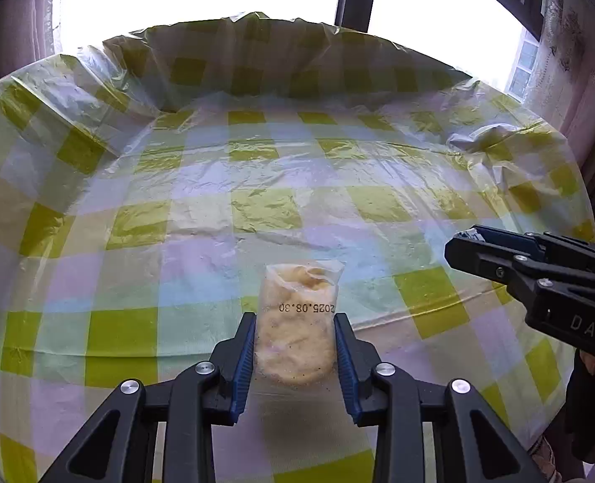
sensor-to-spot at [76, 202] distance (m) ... 0.20
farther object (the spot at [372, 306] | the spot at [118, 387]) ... spot at [372, 306]
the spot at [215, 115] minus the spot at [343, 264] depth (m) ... 0.17
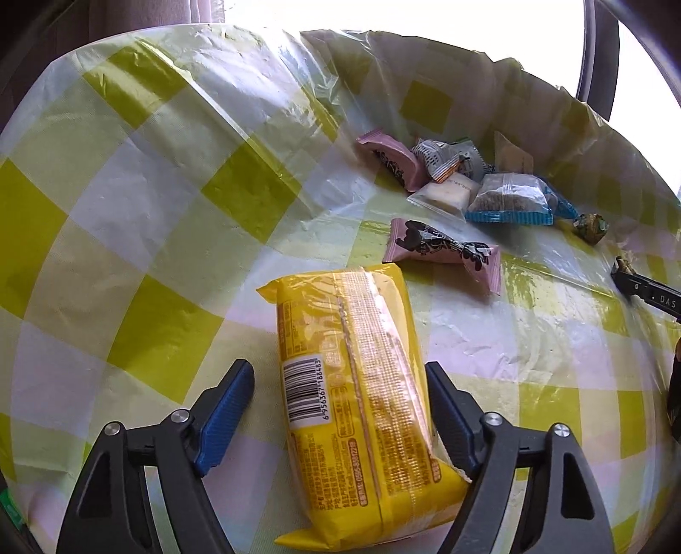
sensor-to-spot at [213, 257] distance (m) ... 0.14
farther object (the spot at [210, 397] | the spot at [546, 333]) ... spot at [546, 333]
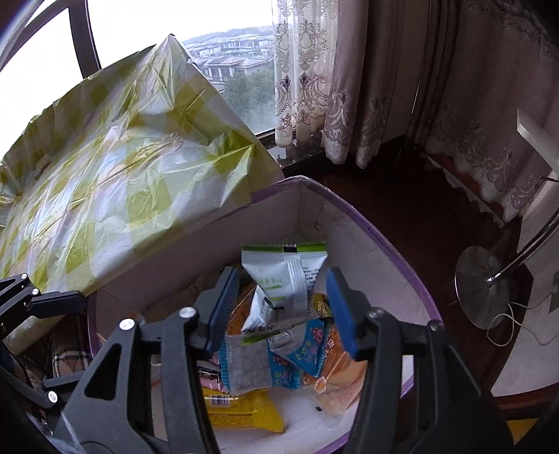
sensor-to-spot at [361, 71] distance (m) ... 0.63
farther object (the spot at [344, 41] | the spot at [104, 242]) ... spot at [344, 41]
